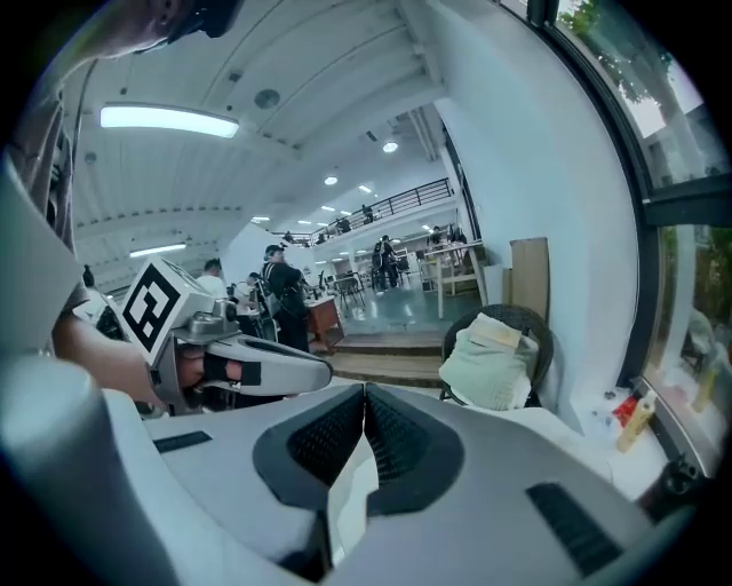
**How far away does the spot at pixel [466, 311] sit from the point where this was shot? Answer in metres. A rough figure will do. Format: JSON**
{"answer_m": 1.9}

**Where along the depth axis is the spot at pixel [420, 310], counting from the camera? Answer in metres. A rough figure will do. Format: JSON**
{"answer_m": 2.4}

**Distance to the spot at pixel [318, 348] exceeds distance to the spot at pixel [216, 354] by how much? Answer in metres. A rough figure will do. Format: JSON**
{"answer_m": 2.2}

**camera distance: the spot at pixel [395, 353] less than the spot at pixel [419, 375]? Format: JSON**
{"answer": false}

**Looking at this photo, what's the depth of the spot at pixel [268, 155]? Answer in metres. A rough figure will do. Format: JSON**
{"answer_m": 1.6}

